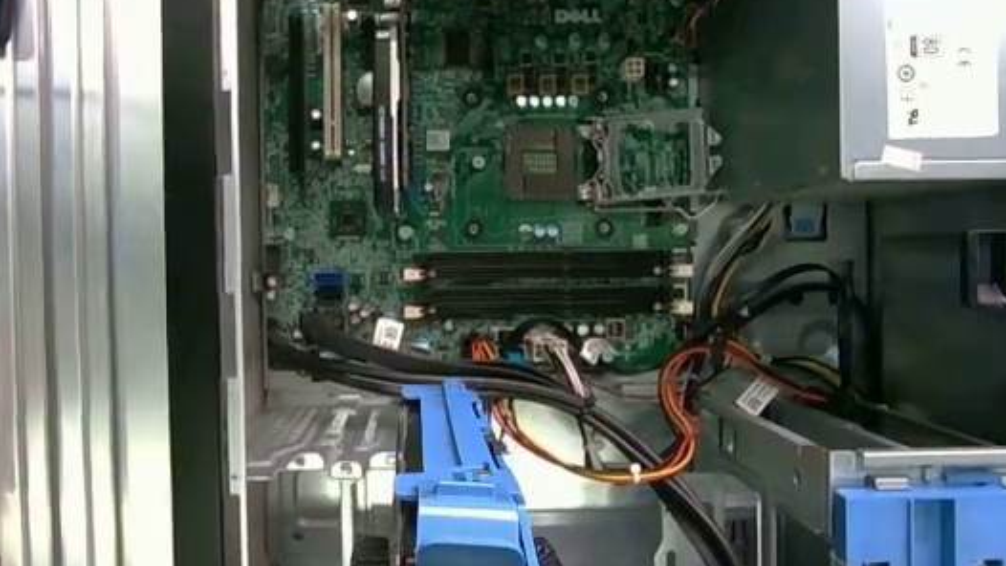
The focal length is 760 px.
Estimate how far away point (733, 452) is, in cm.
37.6
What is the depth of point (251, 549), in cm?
31.3
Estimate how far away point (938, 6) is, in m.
0.289
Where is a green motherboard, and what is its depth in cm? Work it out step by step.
Position in the image: (540, 152)
Edge pixels: (264, 140), (709, 172)
Size in pixels = √((709 − 264)² + (172 − 140)²) = 446 px
Actual size ≈ 24.6 cm
Depth = focal length × actual size / size in pixels = 760 × 24.6 / 446 = 41.9 cm
